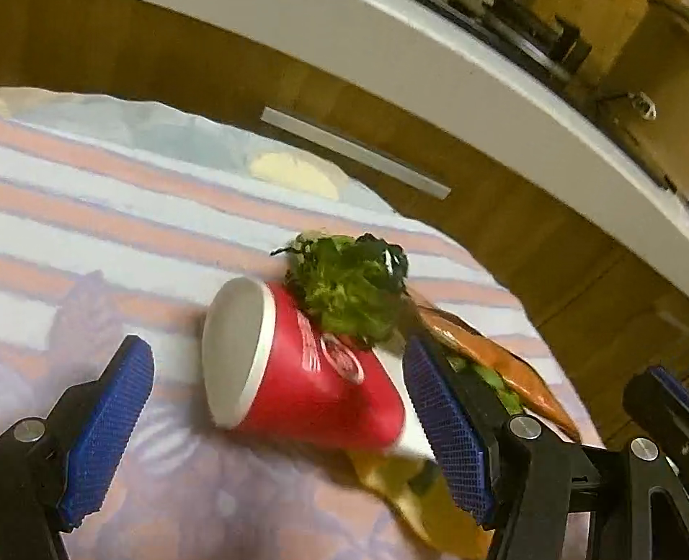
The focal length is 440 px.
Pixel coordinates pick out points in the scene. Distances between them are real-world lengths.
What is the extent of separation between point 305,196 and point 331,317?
0.393 feet

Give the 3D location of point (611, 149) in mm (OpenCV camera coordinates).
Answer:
(245, -107, 335)

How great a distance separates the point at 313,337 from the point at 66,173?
0.135 metres

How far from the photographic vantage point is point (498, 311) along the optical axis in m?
0.276

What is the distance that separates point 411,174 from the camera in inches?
11.97

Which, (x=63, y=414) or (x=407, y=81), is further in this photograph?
(x=407, y=81)

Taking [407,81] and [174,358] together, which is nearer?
[174,358]

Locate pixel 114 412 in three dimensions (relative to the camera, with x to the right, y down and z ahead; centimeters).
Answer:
(-4.7, 2.9, 8.1)

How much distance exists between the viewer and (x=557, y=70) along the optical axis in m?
0.456

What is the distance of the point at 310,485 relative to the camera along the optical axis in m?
0.158

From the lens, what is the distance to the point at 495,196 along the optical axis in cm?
33.0

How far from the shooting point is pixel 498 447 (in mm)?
77

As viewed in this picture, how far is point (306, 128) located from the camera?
10.79 inches

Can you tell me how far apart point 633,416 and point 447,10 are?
0.300 m

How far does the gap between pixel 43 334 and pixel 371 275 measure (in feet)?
0.383

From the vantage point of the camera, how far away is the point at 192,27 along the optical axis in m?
0.220

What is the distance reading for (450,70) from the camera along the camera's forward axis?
23.9 cm

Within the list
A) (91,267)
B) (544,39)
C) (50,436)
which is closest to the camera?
(50,436)

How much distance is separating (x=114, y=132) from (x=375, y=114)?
0.536ft

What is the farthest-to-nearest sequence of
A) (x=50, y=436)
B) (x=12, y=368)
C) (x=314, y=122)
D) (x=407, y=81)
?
(x=314, y=122) > (x=407, y=81) > (x=12, y=368) > (x=50, y=436)

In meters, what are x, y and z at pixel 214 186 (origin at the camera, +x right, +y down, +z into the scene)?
(-0.065, -0.047, 0.212)

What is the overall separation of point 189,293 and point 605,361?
59.8 centimetres

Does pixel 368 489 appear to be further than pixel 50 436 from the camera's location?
Yes
